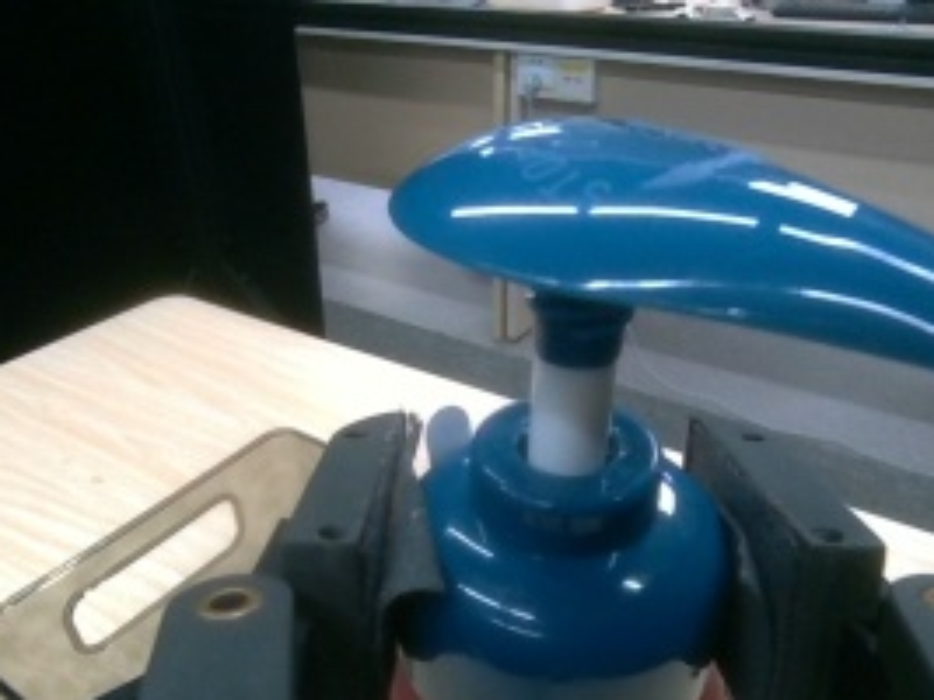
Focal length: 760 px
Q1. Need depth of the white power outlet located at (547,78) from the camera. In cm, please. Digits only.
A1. 156.4

